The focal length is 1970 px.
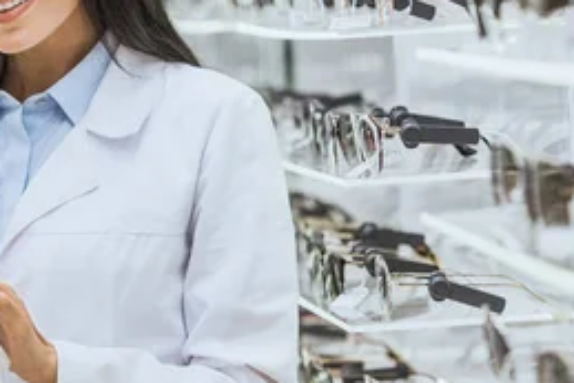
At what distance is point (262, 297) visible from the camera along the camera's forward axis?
2435 mm

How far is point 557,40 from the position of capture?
2344 mm

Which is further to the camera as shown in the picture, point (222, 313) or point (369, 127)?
point (369, 127)

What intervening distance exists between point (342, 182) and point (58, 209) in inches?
50.2

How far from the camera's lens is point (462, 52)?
2706 millimetres

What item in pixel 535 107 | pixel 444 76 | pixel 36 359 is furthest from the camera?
pixel 444 76

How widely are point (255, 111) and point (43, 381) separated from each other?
1.49 feet

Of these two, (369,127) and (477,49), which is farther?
(369,127)

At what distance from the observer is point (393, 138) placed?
3.55 meters

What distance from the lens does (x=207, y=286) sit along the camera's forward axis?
243cm

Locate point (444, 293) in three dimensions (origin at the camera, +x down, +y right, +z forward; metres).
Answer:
(0.17, 0.26, 3.29)

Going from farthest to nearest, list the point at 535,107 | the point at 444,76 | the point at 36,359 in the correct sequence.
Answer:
the point at 444,76 → the point at 535,107 → the point at 36,359

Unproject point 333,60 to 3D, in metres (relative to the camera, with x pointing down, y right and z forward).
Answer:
(-0.31, 0.11, 4.65)

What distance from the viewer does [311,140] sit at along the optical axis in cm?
420

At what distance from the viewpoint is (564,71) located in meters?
2.16

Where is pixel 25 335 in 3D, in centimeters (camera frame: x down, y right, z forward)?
(17, -31, 232)

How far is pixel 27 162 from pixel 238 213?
36 centimetres

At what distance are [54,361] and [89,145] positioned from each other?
13.1 inches

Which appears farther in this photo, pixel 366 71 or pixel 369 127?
pixel 366 71

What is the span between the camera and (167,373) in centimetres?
240

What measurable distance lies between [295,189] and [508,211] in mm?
2527

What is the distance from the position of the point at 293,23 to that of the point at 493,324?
150 cm

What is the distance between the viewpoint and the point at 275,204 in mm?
2488
